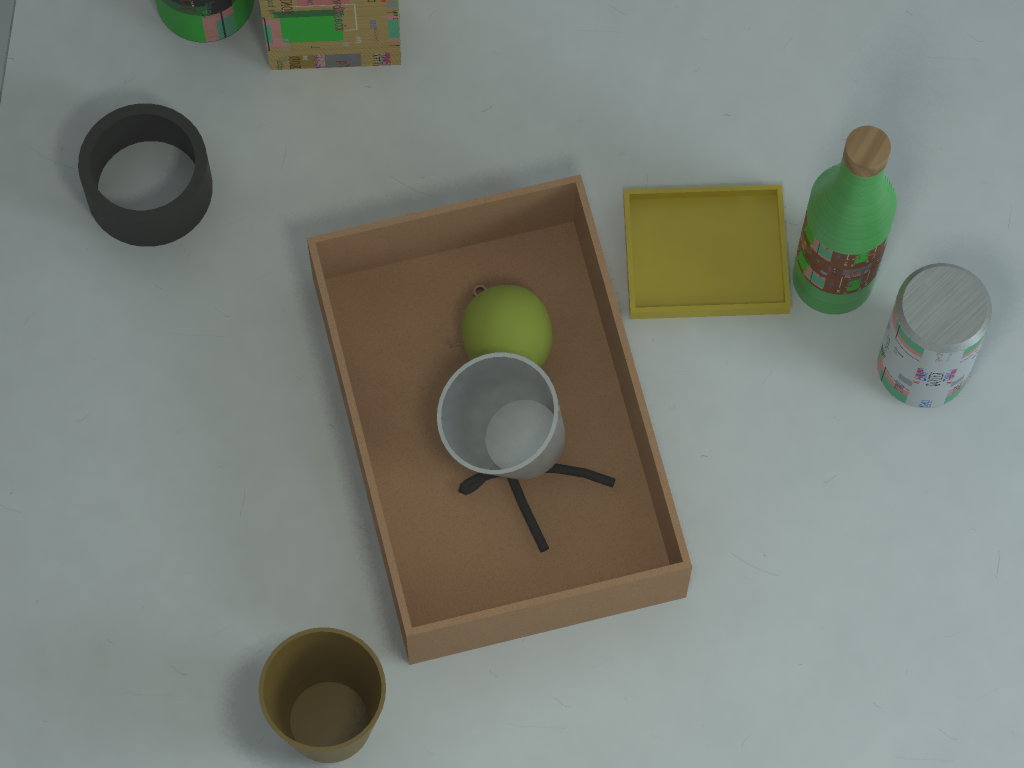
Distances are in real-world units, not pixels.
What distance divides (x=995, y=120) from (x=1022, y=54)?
0.06 meters

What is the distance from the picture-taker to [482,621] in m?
2.14

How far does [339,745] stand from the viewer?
2087 millimetres

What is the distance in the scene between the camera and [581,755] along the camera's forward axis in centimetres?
217.6

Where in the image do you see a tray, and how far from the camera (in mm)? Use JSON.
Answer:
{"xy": [706, 251], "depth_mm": 2300}

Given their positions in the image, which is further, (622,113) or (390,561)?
(622,113)

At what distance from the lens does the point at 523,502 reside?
2228 mm

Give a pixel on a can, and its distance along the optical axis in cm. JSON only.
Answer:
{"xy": [934, 335], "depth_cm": 215.2}

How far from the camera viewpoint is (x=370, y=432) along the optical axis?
225.2 cm

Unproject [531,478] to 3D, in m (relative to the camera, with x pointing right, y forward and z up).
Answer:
(0.014, 2.241, -0.067)

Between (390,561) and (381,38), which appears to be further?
(381,38)

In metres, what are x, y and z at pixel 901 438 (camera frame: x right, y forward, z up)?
(0.279, 2.255, -0.039)

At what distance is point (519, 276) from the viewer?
2.29 m

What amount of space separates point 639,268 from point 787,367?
130mm

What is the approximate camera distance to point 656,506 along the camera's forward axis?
87.33 inches

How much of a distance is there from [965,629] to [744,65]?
45.9 centimetres

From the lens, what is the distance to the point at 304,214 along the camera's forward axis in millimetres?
2313

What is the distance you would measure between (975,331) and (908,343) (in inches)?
1.83

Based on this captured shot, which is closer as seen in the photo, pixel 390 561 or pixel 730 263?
pixel 390 561
